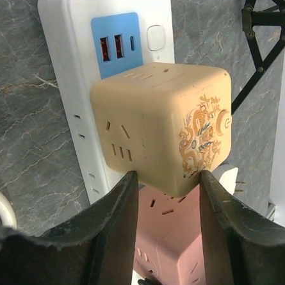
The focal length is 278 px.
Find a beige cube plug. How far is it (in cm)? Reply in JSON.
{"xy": [158, 126], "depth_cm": 12.3}
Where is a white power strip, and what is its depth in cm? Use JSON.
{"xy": [65, 63], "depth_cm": 14.8}
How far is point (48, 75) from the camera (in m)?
0.16
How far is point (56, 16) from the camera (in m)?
0.14
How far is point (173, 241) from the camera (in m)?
0.16
